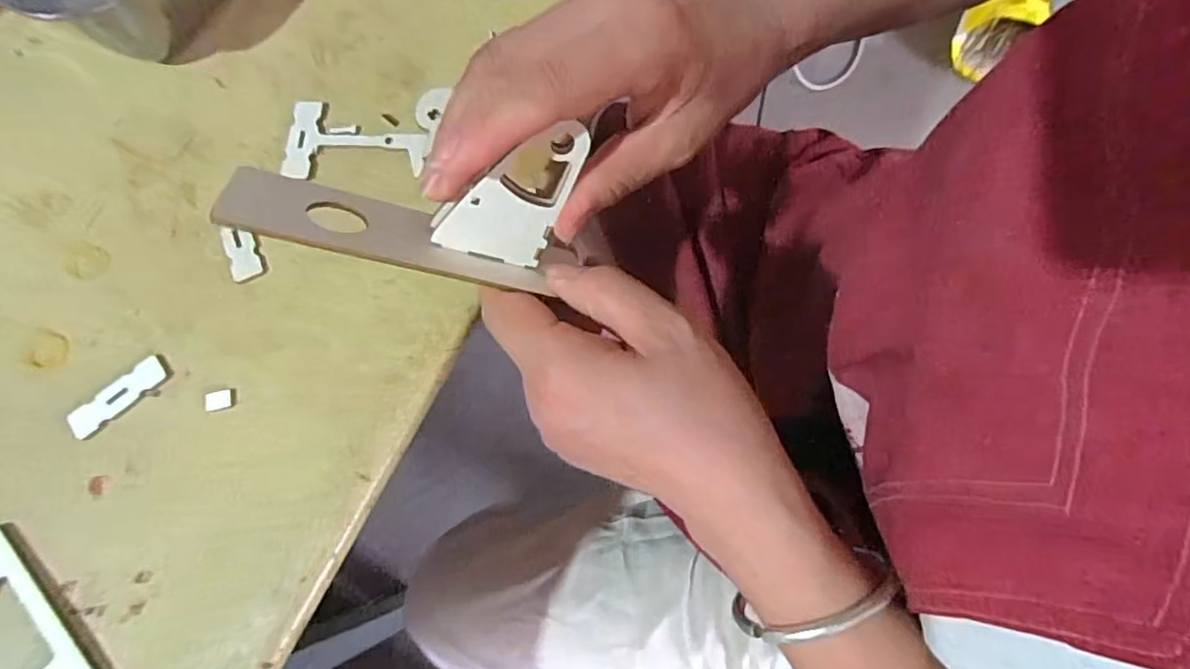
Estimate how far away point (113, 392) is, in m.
0.306
